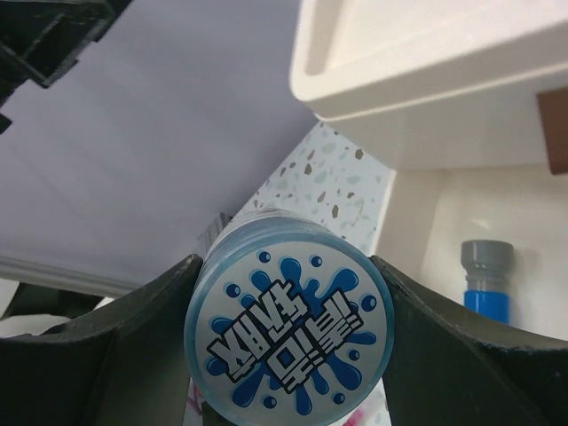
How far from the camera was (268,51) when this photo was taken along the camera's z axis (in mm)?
551

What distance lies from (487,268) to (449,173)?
0.324 feet

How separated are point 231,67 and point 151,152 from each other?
20.8cm

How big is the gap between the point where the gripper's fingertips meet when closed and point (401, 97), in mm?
96

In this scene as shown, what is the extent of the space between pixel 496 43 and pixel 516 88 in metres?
0.025

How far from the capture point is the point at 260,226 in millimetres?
112

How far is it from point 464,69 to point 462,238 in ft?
0.554

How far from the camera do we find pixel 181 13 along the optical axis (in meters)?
0.485

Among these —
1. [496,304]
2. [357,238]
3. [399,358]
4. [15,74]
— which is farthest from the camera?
[357,238]

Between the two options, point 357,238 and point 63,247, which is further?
point 63,247

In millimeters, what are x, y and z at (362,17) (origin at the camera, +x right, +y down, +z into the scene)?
(41, -115, 197)

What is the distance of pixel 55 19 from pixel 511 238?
37.9cm

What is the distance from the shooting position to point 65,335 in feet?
0.200

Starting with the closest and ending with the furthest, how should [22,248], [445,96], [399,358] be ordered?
[399,358] → [445,96] → [22,248]

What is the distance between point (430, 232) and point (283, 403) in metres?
0.232

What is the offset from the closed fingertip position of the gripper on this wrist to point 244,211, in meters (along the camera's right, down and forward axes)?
(-0.094, -0.032, 0.568)

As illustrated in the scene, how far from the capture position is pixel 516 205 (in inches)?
9.88

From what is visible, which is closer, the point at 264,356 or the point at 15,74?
the point at 264,356

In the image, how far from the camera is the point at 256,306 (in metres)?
0.099

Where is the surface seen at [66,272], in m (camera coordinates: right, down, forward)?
(-0.478, 0.114, 0.734)

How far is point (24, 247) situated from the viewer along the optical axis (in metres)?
0.701

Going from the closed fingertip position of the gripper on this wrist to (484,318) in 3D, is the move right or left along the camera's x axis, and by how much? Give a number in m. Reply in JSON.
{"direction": "right", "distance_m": 0.046}

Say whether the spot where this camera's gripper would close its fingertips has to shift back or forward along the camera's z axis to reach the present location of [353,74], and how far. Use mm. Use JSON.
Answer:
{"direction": "forward", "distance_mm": 24}

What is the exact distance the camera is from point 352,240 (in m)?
0.471

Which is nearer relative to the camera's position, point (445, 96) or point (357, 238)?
point (445, 96)

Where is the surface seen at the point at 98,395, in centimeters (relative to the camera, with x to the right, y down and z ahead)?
(-3.4, 3.1, 6.1)

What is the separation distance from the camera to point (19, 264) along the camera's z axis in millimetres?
677
